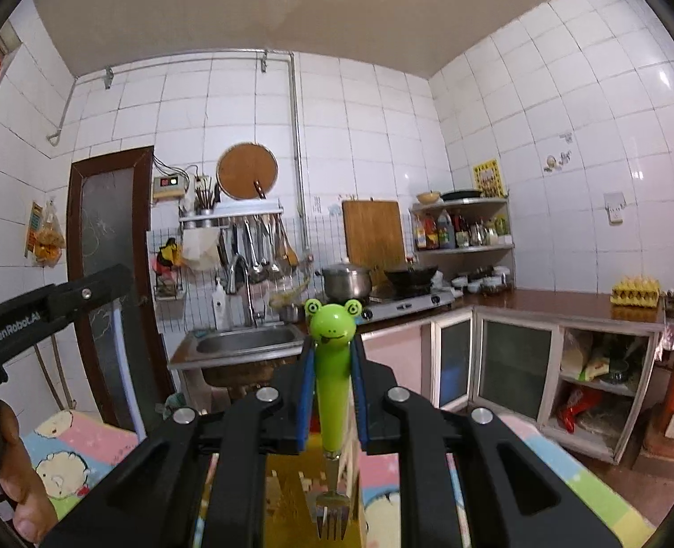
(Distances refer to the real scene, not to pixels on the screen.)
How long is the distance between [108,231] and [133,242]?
0.693 ft

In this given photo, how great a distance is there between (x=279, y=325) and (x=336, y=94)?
1.647m

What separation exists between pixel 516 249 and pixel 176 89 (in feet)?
8.441

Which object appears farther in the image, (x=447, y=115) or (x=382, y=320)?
(x=447, y=115)

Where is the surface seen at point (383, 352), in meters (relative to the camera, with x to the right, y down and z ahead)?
(0.219, 0.372, 1.248)

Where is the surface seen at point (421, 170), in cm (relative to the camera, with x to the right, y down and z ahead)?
(66.6, -81.3, 198.3)

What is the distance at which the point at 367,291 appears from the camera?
1346 mm

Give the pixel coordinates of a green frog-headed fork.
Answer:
(332, 379)

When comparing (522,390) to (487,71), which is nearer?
(522,390)

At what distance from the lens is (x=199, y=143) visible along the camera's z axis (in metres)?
1.377

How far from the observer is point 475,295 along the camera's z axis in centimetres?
164.0

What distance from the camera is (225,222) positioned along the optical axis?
1.395m

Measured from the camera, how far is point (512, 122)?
4.657ft

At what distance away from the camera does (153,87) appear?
47.91 inches

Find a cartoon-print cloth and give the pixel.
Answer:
[76,446]

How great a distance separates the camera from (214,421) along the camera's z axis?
0.067m

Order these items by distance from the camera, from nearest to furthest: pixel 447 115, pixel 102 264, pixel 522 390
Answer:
pixel 522 390, pixel 102 264, pixel 447 115

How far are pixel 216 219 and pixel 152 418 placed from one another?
1.341 meters

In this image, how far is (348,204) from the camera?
67.77 inches
